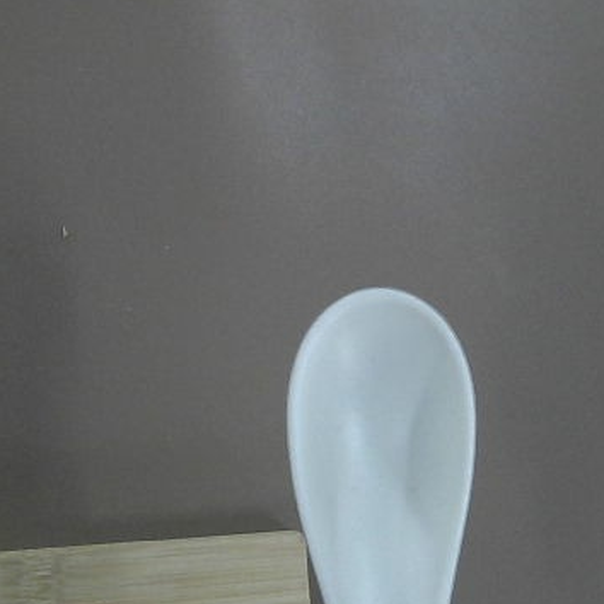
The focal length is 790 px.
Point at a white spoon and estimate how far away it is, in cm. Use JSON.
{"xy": [381, 393], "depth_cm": 17.3}
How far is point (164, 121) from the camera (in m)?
0.297
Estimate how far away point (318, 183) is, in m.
0.306
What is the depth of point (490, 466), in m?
0.296
